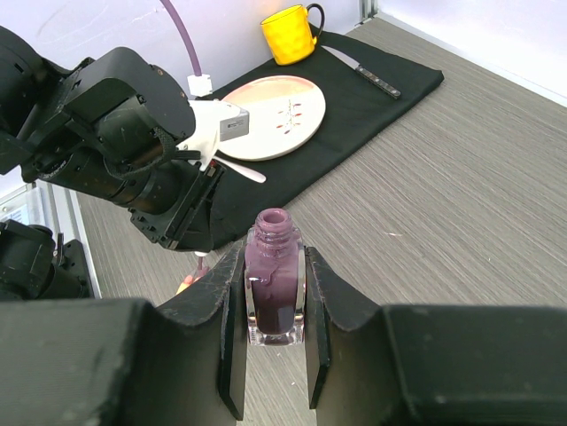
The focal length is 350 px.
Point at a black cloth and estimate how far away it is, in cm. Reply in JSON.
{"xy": [359, 111], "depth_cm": 56.4}
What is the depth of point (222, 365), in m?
0.075
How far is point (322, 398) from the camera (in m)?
0.083
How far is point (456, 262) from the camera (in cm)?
40.2
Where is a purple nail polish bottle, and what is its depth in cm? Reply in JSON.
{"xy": [275, 255], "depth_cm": 11.8}
